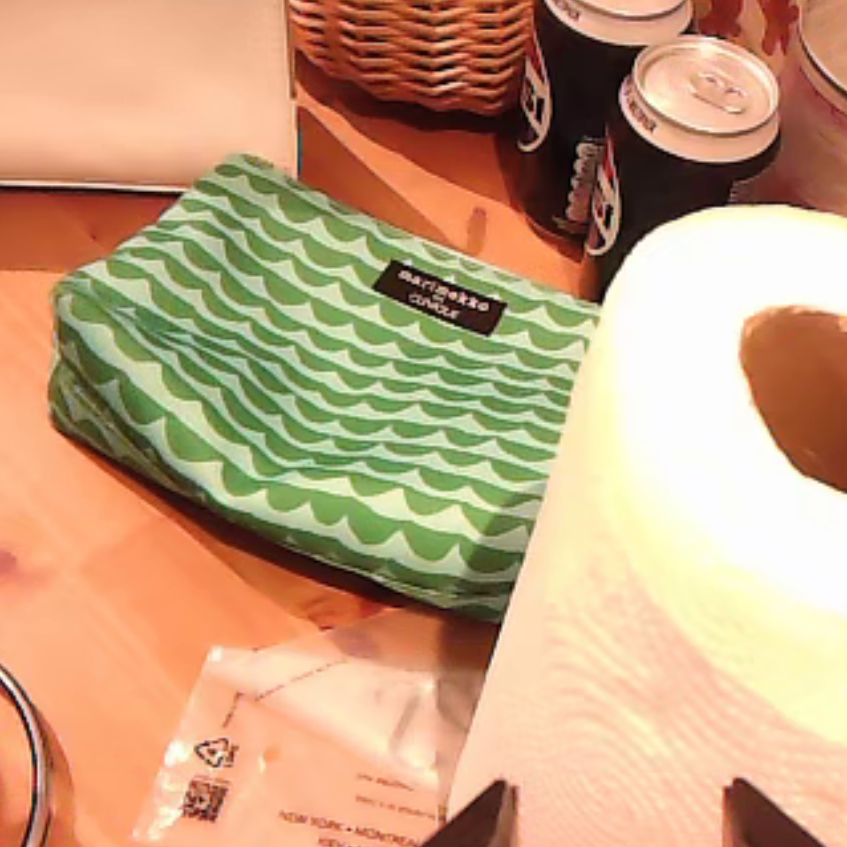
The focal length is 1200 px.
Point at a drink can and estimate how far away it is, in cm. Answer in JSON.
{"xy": [694, 123], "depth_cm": 42.7}
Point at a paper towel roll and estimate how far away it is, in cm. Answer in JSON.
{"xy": [805, 519], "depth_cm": 20.5}
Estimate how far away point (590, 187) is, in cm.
50.9
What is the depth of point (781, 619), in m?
0.20
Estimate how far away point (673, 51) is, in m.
0.45
